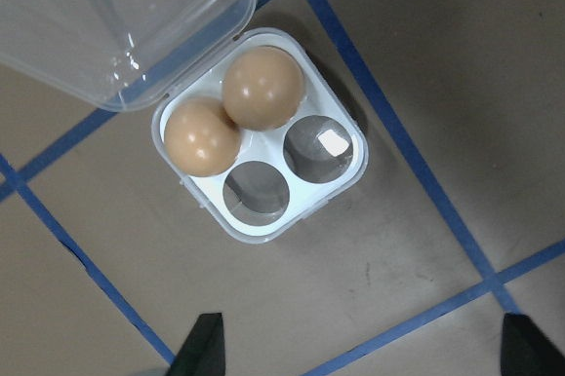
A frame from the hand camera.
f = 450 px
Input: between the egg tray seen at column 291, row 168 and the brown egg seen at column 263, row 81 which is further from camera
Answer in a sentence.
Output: Comparing the egg tray seen at column 291, row 168 with the brown egg seen at column 263, row 81, the object at greater depth is the egg tray.
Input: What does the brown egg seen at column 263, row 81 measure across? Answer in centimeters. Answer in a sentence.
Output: In reality, the brown egg seen at column 263, row 81 is 4.1 centimeters wide.
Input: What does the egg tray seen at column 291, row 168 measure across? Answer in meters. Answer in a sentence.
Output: The egg tray seen at column 291, row 168 has a width of 0.101 meters.
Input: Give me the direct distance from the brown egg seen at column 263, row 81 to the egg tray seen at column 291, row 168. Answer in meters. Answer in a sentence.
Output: Taking depth into account, the brown egg seen at column 263, row 81 and the egg tray seen at column 291, row 168 are 0.061 meters apart.
